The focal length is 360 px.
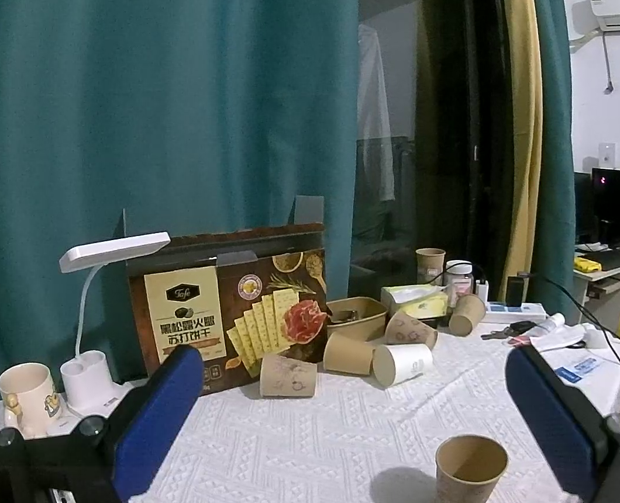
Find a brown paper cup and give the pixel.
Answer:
(468, 479)

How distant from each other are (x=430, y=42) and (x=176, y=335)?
1504 millimetres

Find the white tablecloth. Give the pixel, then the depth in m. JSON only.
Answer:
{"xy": [310, 464], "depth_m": 0.403}

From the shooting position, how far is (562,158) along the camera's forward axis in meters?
1.029

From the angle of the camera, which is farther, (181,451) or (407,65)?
(407,65)

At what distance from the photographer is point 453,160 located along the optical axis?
133.6 cm

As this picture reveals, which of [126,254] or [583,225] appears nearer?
[126,254]

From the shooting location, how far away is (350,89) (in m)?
0.648

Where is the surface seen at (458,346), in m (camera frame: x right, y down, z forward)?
(0.306, 0.201, 0.684)

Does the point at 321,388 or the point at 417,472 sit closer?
the point at 417,472

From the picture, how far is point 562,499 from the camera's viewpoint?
0.265 m

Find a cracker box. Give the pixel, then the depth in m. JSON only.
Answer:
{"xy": [231, 318], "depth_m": 0.564}

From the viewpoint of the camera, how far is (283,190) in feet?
2.320

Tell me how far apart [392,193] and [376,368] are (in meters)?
1.113

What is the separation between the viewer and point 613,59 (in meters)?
1.413

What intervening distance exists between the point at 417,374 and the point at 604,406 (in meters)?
0.341

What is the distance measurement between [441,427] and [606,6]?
252.6 centimetres

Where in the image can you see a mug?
(25,388)

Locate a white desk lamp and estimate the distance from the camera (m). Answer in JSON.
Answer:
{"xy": [88, 383], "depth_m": 0.468}

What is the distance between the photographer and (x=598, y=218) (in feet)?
5.052

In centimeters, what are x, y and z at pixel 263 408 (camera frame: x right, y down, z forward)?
(-7.9, 24.8, 52.7)

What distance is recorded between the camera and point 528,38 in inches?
37.10
